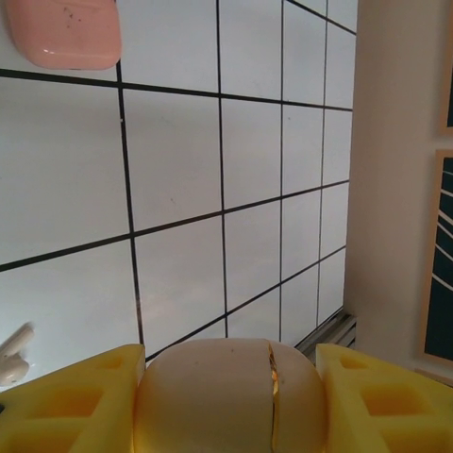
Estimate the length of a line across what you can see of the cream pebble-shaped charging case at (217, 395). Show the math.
Real span ≈ 3.8 cm
Endpoints: (137, 395), (324, 395)
Span in pixels = 324 - 137 = 187 px
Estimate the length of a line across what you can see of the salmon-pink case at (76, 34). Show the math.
Real span ≈ 5.8 cm
Endpoints: (9, 34), (121, 34)
Span in pixels = 121 - 9 = 112 px
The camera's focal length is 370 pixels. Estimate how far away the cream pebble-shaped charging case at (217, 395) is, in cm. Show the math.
Distance = focal length × real span / span in pixels = 370 × 3.8 / 187 = 7.5 cm
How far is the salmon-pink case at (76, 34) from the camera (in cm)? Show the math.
Distance = focal length × real span / span in pixels = 370 × 5.8 / 112 = 19.2 cm
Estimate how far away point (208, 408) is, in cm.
7.2
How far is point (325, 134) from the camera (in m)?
0.474
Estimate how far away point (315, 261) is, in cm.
49.9
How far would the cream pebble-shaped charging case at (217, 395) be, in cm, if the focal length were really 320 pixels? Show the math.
Distance = focal length × real span / span in pixels = 320 × 3.8 / 187 = 6.5 cm
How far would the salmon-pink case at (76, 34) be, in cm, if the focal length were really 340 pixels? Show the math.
Distance = focal length × real span / span in pixels = 340 × 5.8 / 112 = 17.6 cm
